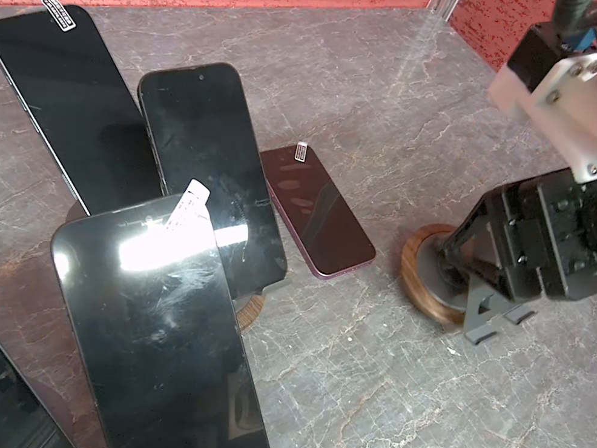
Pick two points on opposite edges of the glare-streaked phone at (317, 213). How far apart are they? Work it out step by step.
Real span ≈ 14.3 cm
Edge pixels: (281, 148), (349, 270)
Span in pixels = √((349 - 281)² + (270 - 148)²) = 140 px
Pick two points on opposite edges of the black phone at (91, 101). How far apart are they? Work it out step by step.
Real span ≈ 6.9 cm
Edge pixels: (37, 129), (124, 84)
Span in pixels = √((124 - 37)² + (129 - 84)²) = 98 px
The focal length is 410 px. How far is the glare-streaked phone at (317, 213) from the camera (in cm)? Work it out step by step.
Distance = focal length × real span / span in pixels = 410 × 14.3 / 140 = 41.9 cm
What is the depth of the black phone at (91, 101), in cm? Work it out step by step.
Distance = focal length × real span / span in pixels = 410 × 6.9 / 98 = 28.9 cm
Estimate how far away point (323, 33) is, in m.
0.612
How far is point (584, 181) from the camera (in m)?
0.231
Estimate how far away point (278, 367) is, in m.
0.315
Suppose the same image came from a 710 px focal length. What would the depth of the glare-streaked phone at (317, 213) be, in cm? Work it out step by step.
Distance = focal length × real span / span in pixels = 710 × 14.3 / 140 = 72.5 cm
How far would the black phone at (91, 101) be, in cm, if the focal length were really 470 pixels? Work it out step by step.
Distance = focal length × real span / span in pixels = 470 × 6.9 / 98 = 33.1 cm
